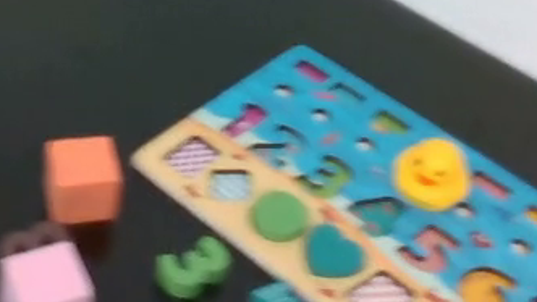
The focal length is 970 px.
Tell me which of the orange cube near (81, 176) and the board near (270, 79) is more distant from the lens.
board
Before I do anything, I need to know how wide the orange cube near (81, 176) is. Answer in cm. Number only.
4.5
Using depth, how far is the board near (270, 79) from the orange cube near (81, 176) (cm)? Number only.
19.1
